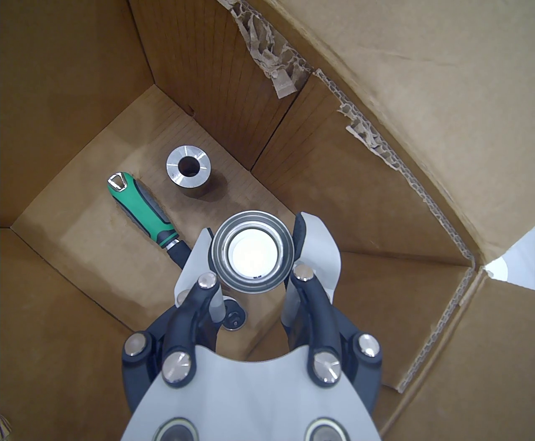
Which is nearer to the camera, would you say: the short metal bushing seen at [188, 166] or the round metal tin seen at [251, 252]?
round metal tin
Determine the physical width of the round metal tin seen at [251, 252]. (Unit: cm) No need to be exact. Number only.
4
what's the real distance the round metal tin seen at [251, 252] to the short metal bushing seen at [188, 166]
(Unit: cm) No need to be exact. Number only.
13
